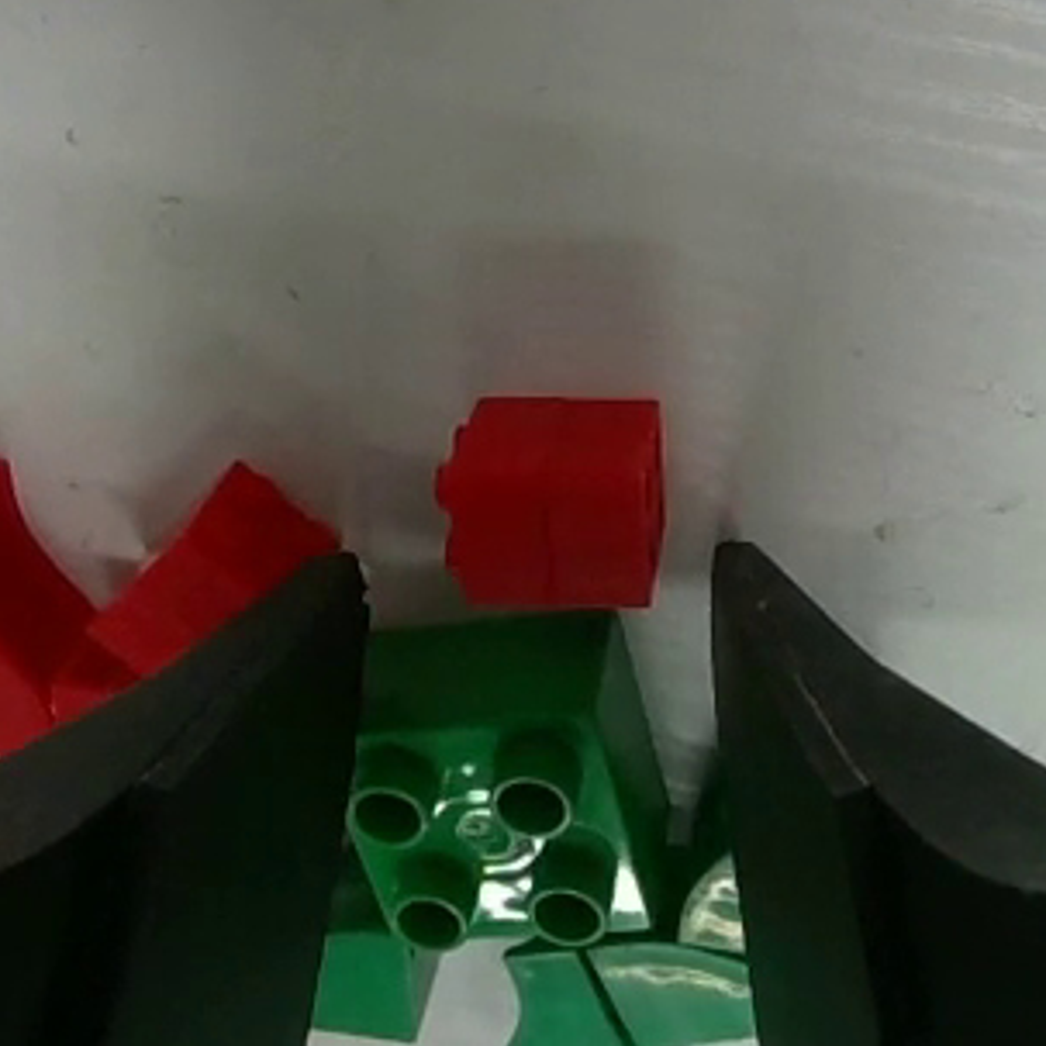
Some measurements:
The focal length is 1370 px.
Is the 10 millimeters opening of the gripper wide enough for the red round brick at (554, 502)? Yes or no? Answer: no
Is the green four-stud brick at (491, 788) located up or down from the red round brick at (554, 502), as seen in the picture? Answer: down
